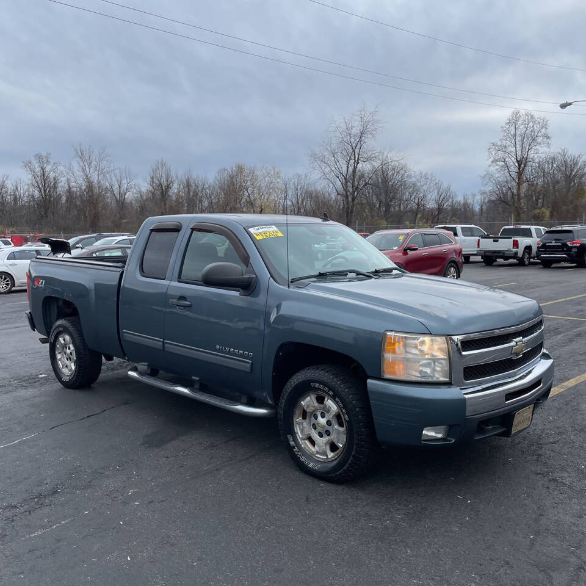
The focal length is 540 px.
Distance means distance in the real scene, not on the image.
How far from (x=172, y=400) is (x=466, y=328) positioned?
3456 mm

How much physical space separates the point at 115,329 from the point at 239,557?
3.05 metres

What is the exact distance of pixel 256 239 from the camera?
4430mm

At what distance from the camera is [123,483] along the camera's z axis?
3844 millimetres

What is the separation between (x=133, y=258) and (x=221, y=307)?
58.5 inches

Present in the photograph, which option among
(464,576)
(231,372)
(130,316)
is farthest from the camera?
(130,316)

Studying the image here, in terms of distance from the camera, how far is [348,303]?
3660 mm

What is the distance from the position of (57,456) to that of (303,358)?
213cm

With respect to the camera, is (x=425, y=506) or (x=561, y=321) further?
(x=561, y=321)

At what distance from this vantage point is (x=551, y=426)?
4758 millimetres

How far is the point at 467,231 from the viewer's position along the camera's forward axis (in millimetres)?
29859

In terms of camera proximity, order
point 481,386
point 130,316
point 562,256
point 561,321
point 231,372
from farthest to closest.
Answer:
point 562,256, point 561,321, point 130,316, point 231,372, point 481,386

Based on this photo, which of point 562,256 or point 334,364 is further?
point 562,256

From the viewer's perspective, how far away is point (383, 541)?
308 cm

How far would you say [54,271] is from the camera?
6254mm

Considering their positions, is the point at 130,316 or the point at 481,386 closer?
the point at 481,386

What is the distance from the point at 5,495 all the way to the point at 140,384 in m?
2.72

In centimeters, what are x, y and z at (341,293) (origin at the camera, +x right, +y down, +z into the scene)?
(34, 1, 383)

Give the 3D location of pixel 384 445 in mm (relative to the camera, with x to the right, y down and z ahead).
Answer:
(596, 999, 3559)

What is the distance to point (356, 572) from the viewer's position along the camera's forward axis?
280 cm

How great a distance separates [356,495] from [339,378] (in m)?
0.78

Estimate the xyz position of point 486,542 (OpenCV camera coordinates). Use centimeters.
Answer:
(108, 140, 305)

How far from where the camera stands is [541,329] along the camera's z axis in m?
4.24
